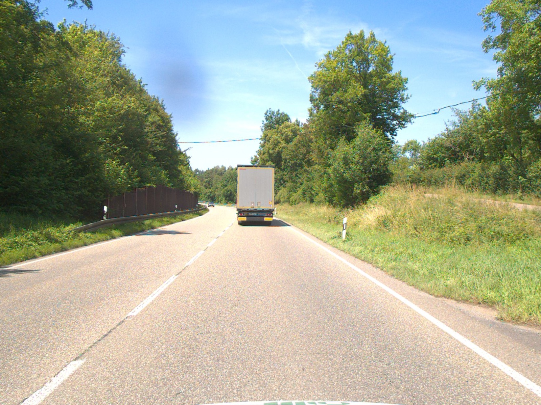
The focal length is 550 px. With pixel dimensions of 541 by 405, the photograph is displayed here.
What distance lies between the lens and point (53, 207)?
83.1 ft

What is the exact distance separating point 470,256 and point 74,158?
24094mm

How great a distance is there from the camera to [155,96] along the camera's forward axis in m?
63.9

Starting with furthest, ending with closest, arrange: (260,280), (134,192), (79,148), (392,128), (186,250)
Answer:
(392,128)
(134,192)
(79,148)
(186,250)
(260,280)

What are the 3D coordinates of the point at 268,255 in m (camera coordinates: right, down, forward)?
(-0.05, 1.48, 16.00)

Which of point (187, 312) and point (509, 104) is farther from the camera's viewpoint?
point (509, 104)

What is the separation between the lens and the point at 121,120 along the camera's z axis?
1681 inches

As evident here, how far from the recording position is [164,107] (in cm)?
7097

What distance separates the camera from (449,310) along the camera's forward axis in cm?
805

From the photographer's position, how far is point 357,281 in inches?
421

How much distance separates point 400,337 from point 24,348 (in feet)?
13.6

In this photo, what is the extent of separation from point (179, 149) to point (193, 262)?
192 feet

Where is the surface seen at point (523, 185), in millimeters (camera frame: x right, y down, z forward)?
(14472, -946, 31064)

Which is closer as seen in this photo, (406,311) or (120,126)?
(406,311)

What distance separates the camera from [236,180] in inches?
1414

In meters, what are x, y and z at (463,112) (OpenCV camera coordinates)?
(17.76, -7.89, 50.08)

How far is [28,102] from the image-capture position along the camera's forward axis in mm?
23993

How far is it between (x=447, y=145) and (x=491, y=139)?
12.5 metres

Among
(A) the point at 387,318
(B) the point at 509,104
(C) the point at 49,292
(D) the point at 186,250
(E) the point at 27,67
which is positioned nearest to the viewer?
(A) the point at 387,318

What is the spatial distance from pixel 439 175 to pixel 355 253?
117ft

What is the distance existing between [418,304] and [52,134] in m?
26.1

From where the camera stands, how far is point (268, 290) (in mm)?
9574

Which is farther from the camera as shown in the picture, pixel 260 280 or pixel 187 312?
pixel 260 280
